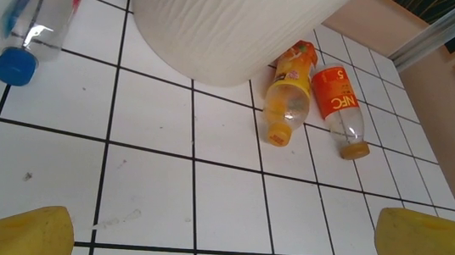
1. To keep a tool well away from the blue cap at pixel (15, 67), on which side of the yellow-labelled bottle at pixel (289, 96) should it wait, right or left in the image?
Right
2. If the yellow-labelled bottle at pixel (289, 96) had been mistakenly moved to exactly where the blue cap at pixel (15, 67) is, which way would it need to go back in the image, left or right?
Right
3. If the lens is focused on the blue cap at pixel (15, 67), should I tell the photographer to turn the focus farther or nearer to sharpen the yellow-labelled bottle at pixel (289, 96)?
Farther
